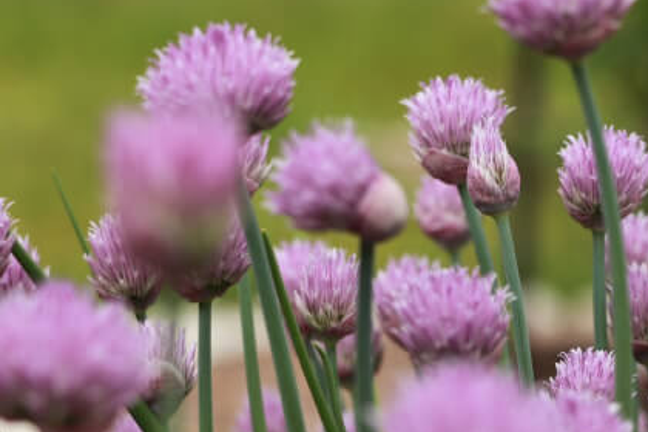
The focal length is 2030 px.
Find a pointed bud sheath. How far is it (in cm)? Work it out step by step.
Location: (491, 170)
Edges: (485, 121), (497, 213)
Size in pixels = sqrt((497 - 485)^2 + (213 - 121)^2) = 93 px
Physical size ≈ 2.2 cm
Distance = focal length * physical size / size in pixels = 2030 * 2.2 / 93 = 48.0 cm
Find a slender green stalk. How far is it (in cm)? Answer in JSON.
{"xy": [289, 411], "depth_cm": 44.9}
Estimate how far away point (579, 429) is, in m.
0.381
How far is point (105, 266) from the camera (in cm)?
46.7
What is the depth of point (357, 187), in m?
0.429
